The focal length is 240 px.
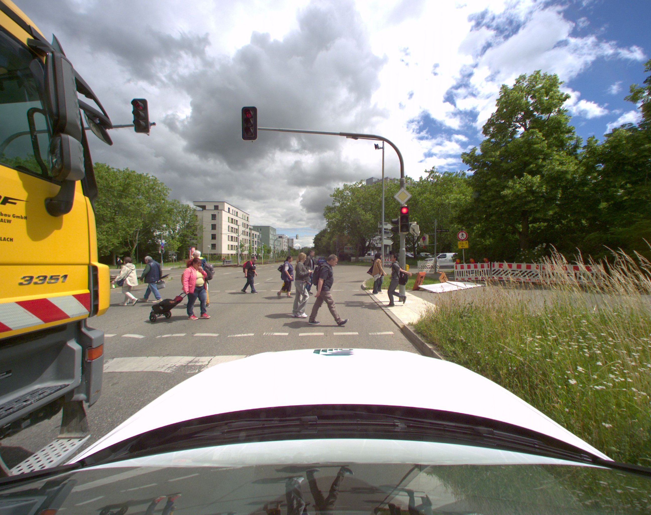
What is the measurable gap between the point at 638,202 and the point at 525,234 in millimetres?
4986

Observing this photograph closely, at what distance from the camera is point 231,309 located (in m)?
7.13

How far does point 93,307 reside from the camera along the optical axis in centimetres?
177

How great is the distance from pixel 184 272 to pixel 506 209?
1597cm

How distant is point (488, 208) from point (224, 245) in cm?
7192

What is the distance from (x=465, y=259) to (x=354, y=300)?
46.5 feet

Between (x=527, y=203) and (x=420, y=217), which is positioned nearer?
(x=527, y=203)

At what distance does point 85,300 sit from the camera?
1.73 m

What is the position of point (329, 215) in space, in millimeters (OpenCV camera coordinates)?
(-48, -6762, 41249)

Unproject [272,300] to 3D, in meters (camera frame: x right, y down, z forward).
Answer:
(-2.02, 1.53, 8.53)

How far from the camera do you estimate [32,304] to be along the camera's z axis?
4.65 feet

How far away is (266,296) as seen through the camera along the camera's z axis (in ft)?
30.9

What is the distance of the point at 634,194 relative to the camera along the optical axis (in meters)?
10.3

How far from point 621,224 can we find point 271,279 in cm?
1850

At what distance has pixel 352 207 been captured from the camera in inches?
1588

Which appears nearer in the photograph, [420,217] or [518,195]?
[518,195]

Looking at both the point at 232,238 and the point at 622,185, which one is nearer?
the point at 622,185

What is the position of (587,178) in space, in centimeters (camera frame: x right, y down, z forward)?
(1548, -460, 1466)

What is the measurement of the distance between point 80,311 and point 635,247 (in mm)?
19096

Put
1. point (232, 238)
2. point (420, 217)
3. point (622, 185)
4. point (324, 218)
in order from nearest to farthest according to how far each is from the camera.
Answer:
point (622, 185) < point (420, 217) < point (324, 218) < point (232, 238)

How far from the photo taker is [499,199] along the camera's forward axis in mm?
14031

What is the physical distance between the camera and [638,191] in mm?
10232

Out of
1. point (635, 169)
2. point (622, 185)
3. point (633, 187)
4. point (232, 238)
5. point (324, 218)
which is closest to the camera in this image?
point (633, 187)
